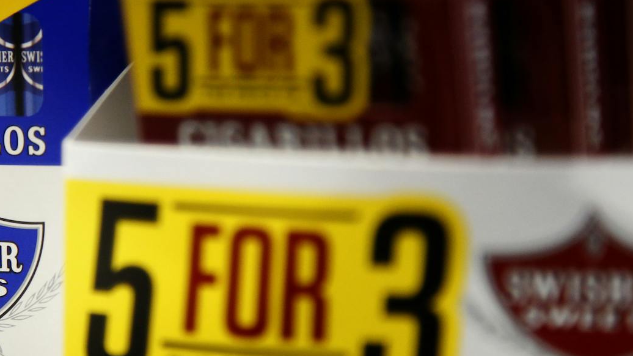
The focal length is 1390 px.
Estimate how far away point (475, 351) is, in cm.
29.8
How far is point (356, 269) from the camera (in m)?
0.300
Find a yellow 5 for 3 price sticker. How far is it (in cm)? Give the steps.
Location: (264, 295)
Edge pixels: (69, 281), (459, 312)
Span in the image = sqrt((459 - 69)^2 + (312 - 281)^2) = 391 px
True span ≈ 8.6 cm
Depth = focal length * true span / span in the image = 1390 * 8.6 / 391 = 30.6 cm
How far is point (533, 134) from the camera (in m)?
0.304
